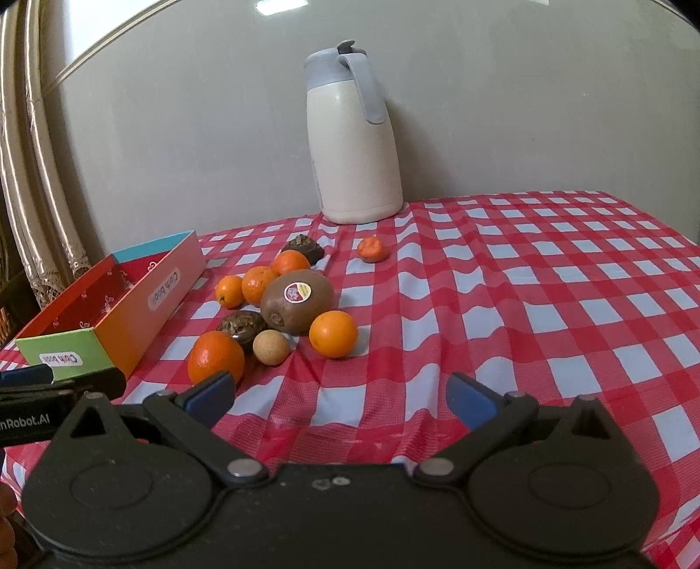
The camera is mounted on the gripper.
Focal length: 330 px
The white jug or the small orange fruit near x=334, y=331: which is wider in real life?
white jug
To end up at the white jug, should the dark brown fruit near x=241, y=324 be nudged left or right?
right
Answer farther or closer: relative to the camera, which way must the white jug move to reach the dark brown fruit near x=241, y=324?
closer
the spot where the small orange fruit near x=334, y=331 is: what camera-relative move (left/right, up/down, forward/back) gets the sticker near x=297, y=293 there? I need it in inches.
1.0 right, 0.9 down and 1.0 back
